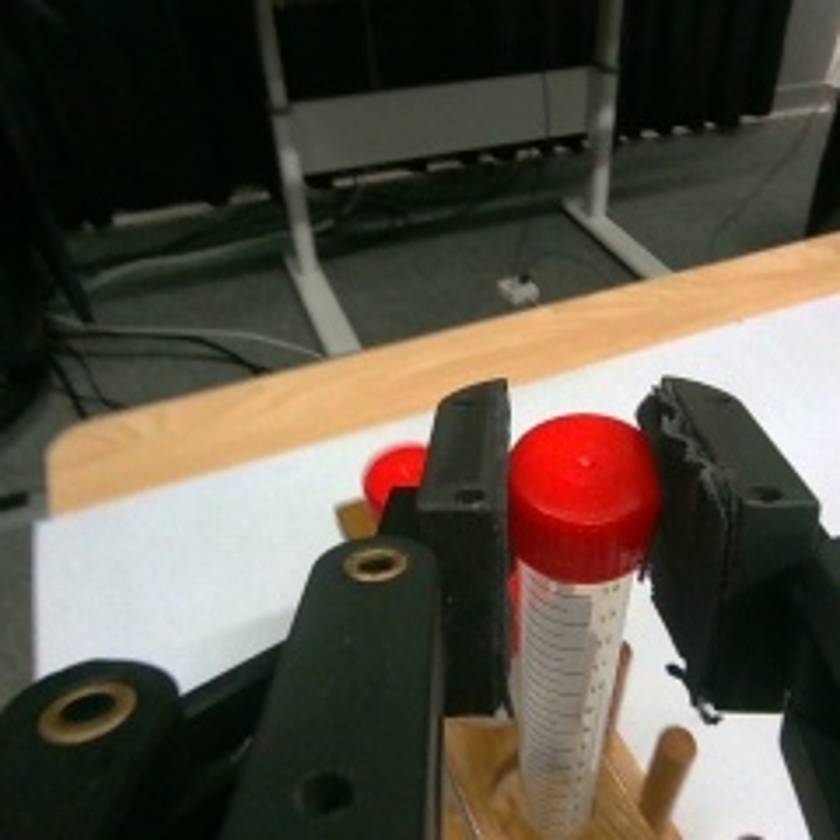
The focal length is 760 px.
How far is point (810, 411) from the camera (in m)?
0.411
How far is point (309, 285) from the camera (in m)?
1.679
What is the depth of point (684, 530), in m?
0.085
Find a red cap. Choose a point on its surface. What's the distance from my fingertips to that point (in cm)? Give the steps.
Where the fingertips would meet: pixel (576, 471), depth ≈ 11.4 cm
Red cap: pixel (586, 484), depth ≈ 8.8 cm
Forward = object depth − fingertip depth = 8.8 − 11.4 = -2.6 cm
Right of the fingertips ≈ -0.1 cm
Down from the fingertips ≈ 0.0 cm
Distance = √(forward² + right² + down²) = √((-2.6)² + (-0.1)² + 0.0²) = 2.6 cm
